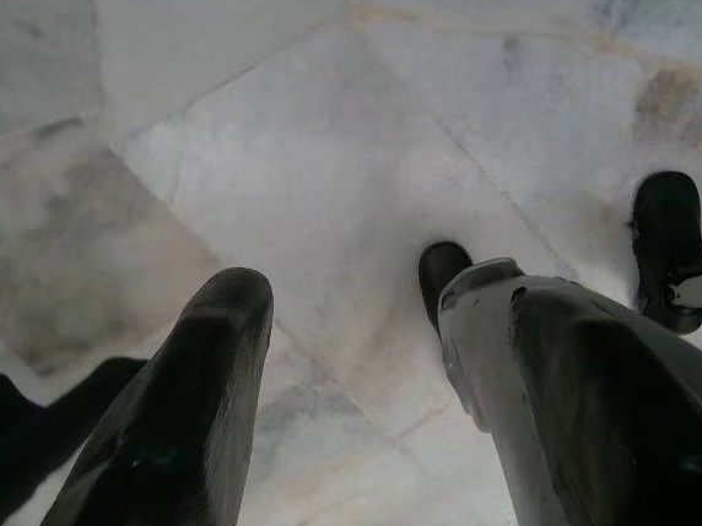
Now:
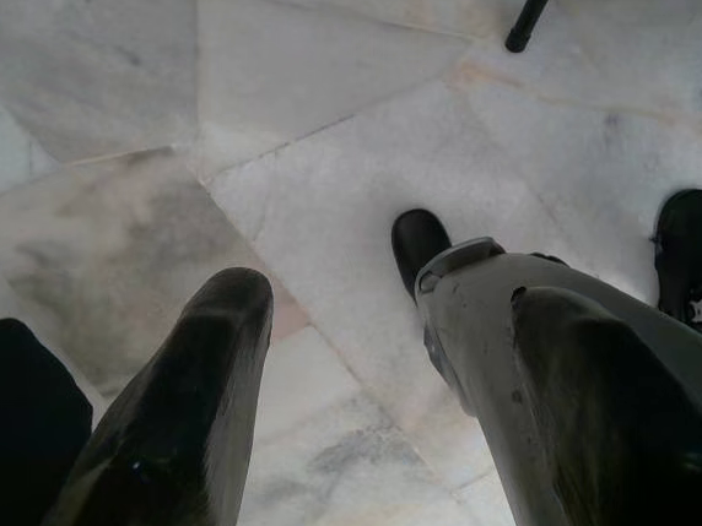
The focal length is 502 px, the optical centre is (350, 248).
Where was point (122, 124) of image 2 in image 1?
[29, 99]
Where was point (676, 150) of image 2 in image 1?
[579, 68]
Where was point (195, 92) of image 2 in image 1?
[98, 60]
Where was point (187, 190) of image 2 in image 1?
[100, 159]
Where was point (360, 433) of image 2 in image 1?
[295, 388]
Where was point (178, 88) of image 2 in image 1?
[81, 58]
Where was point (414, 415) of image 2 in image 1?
[347, 364]
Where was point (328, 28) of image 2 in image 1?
out of view
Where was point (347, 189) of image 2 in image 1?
[257, 141]
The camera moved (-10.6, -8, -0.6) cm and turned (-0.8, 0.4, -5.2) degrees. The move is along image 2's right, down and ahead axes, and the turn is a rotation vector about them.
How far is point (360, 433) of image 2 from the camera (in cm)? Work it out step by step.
Same point in image 1: (295, 388)
Lens distortion: small
Corrected for the turn = (295, 388) rotated by (0.8, -0.4, 5.2) degrees = (280, 375)
Parallax in x = 280 − 360 = -80 px
Pixels from centre = 280 − 350 = -70 px
Depth = (focal length × move right − pixels from centre × move ahead) / parallax = (502 × (-10.6) − (-70) × (-0.6)) / (-80) = (-5321.2 − 42) / (-80) = -5363.2 / (-80) = 67.0 cm
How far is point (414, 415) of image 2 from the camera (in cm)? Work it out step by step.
Same point in image 1: (347, 364)
Lens distortion: small
Corrected for the turn = (347, 364) rotated by (0.8, -0.4, 5.2) degrees = (333, 356)
Parallax in x = 333 − 414 = -81 px
Pixels from centre = 333 − 350 = -17 px
Depth = (focal length × move right − pixels from centre × move ahead) / parallax = (502 × (-10.6) − (-17) × (-0.6)) / (-81) = (-5321.2 − 10.2) / (-81) = -5331.4 / (-81) = 65.8 cm
